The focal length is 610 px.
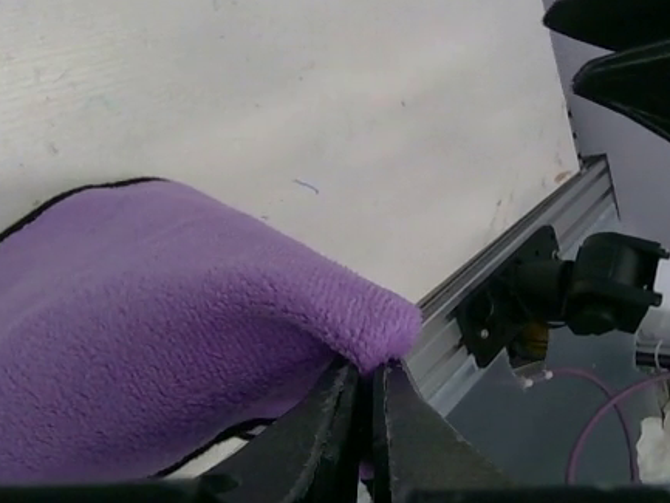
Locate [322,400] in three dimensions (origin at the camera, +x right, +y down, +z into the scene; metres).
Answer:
(-0.002, 0.025, 0.102)

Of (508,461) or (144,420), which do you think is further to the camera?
(508,461)

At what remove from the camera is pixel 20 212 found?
323 millimetres

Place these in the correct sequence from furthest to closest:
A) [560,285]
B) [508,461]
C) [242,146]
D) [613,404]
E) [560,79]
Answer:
[613,404]
[560,79]
[508,461]
[560,285]
[242,146]

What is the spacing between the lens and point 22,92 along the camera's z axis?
32.5 cm

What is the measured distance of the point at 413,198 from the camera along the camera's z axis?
529 millimetres

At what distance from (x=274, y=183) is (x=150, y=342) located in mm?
281

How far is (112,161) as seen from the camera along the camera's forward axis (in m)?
0.354

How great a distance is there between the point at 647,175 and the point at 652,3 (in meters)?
0.587

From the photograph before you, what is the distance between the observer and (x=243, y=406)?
15.3 centimetres

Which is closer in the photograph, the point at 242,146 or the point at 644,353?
the point at 242,146

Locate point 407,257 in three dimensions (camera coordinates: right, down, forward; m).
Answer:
(0.064, 0.005, 0.520)

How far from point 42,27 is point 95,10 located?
0.031 metres

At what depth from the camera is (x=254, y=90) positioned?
0.419 m

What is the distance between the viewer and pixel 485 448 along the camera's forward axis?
58.6 centimetres

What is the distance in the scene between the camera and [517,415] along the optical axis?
24.73 inches

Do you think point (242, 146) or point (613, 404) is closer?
point (242, 146)

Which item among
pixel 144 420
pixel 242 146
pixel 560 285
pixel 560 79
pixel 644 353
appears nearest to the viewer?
pixel 144 420

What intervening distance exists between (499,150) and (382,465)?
1.928ft

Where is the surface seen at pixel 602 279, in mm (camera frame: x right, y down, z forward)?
(236, 25, 509)

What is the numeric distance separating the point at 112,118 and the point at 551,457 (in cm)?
58.4

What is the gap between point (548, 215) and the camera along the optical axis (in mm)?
681

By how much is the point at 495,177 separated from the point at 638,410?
1.585 ft
